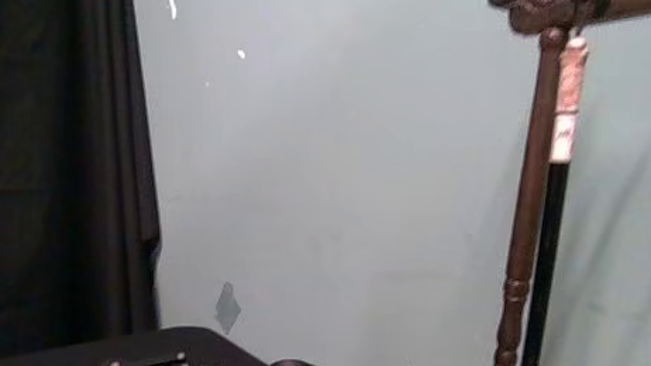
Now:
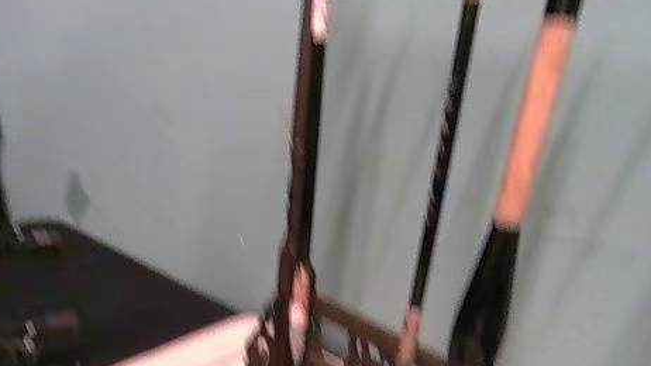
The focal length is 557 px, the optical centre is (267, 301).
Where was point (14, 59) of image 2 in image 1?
[182, 176]
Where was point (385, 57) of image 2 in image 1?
[612, 175]
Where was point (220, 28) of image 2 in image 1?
[399, 146]
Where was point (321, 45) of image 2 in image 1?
[563, 165]
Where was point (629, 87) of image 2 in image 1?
out of view
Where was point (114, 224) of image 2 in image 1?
[265, 338]
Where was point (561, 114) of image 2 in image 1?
out of view
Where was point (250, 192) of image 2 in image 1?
[424, 318]
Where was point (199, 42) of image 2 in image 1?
[373, 160]
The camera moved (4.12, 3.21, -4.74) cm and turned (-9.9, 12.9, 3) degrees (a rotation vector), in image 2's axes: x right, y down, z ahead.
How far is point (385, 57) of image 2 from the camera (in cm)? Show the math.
Same point in image 1: (612, 175)
Lens distortion: small
Corrected for the turn = (612, 175) rotated by (9.9, -12.9, -3) degrees = (462, 73)
Parallax in x = 462 - 385 = 77 px
Pixels from centre = 462 - 267 = 195 px
Depth = (focal length * move right - pixels from centre * move ahead) / parallax = (557 * 4.12 - 195 * (-4.74)) / 77 = (2294.84 - (-924.3)) / 77 = 3219.14 / 77 = 41.8 cm
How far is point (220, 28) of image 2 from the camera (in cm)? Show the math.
Same point in image 1: (399, 146)
Lens distortion: small
Corrected for the turn = (399, 146) rotated by (9.9, -12.9, -3) degrees = (264, 38)
Parallax in x = 264 - 220 = 44 px
Pixels from centre = 264 - 267 = -3 px
Depth = (focal length * move right - pixels from centre * move ahead) / parallax = (557 * 4.12 - (-3) * (-4.74)) / 44 = (2294.84 - 14.22) / 44 = 2280.62 / 44 = 51.8 cm
